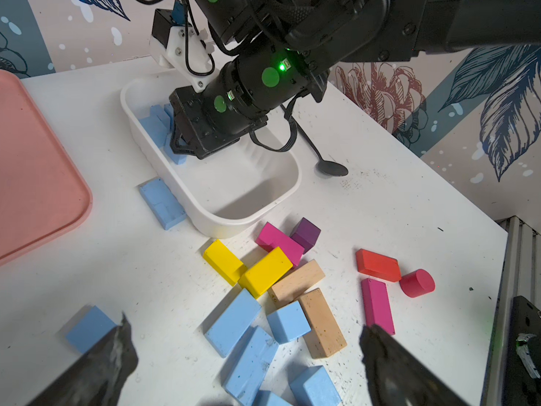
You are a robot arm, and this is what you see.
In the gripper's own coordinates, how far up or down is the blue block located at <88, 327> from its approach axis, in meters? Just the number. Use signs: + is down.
0.107
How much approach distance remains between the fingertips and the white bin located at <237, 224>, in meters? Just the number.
0.155
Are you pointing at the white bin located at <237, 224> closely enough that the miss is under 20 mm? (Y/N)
N.
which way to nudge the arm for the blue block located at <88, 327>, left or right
left
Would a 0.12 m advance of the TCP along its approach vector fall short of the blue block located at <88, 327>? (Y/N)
N.
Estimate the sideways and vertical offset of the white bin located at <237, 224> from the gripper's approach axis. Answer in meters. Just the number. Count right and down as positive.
[-0.007, 0.053]
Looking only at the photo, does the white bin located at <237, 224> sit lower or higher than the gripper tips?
Higher.
